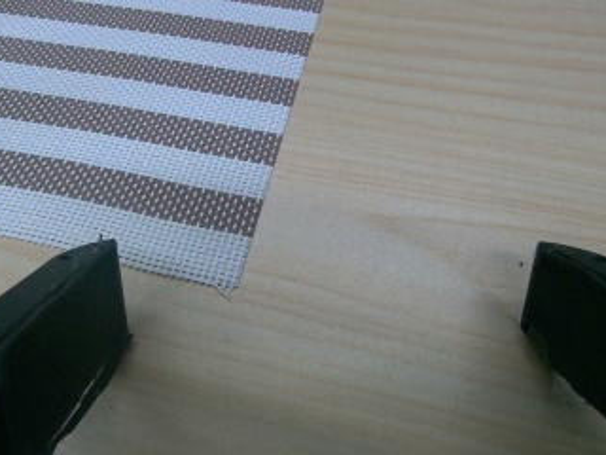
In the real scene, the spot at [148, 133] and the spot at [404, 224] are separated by 0.078 m, point to point.
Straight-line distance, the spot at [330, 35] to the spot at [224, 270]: 0.092 m.
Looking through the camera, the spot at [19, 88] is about 0.127 m away.
